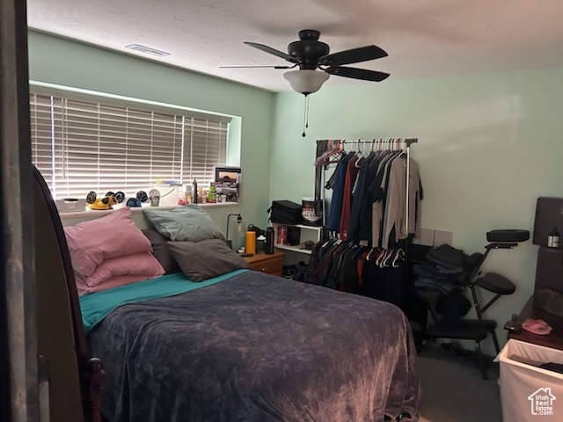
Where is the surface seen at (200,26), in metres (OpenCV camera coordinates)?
(-0.50, -1.13, 2.54)

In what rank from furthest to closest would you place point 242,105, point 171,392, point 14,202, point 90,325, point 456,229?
point 242,105 > point 456,229 > point 90,325 > point 171,392 > point 14,202

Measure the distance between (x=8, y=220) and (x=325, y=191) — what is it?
408 centimetres

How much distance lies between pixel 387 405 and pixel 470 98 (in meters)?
2.56

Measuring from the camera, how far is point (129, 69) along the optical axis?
3441mm

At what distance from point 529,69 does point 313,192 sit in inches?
88.7

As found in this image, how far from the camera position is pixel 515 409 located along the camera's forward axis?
88.0 inches

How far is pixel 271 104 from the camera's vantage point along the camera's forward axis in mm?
4820

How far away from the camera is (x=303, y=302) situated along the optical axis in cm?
264

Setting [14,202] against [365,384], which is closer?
[14,202]

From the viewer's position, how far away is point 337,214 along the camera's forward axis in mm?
3848

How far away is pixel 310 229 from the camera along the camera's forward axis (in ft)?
15.0

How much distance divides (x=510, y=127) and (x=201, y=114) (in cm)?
287

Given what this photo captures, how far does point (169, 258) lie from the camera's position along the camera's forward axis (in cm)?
336

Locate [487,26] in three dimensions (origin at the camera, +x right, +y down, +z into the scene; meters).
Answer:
(1.16, -1.04, 2.33)

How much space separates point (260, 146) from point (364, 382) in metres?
3.16

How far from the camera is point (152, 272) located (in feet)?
10.3

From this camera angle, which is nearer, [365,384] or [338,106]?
[365,384]

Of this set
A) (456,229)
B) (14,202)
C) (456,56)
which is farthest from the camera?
(456,229)

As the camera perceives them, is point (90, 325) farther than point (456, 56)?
No

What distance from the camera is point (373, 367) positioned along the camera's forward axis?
2.22 metres

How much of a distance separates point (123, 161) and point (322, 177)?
6.40 feet

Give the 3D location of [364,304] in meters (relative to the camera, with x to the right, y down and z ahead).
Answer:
(0.52, 0.59, 2.59)
